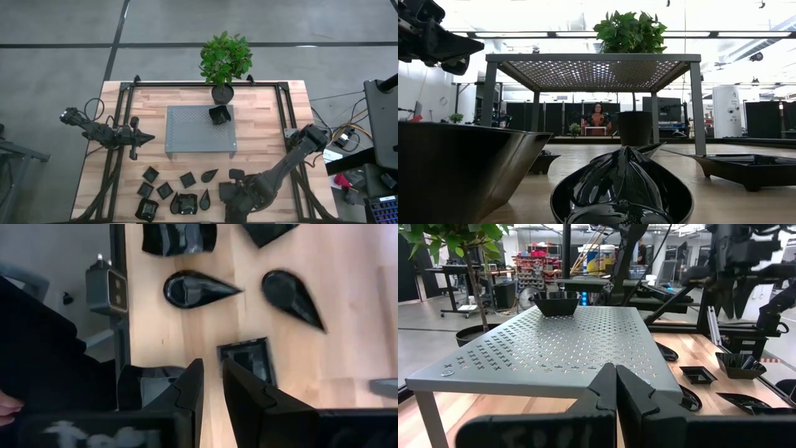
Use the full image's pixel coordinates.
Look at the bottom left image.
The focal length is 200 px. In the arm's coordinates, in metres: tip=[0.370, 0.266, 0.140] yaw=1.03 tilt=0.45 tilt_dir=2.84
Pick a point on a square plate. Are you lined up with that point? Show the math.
Square plate: at (247, 358)
Spot straight below the gripper: (220, 359)
Gap right in the image ~ 0.032 m
Gap up in the image ~ 0.002 m
Image right, in the arm's axes = (cos(yaw), sin(yaw)) = (cos(1.03), sin(1.03)) = (0.515, 0.857)
Image up, in the arm's axes = (-sin(yaw), cos(yaw)) = (-0.857, 0.515)
Move = gap right * image right + gap up * image up = 0.032 * (0.515, 0.857) + 0.002 * (-0.857, 0.515) = (0.015, 0.028) m
Target = tip + move = (0.370, 0.266) + (0.015, 0.028) = (0.385, 0.294) m
Distance to move = sqrt(0.015**2 + 0.028**2) = 0.032 m
Lined up (within 0.02 m)? 0.032 >= 0.02, so no
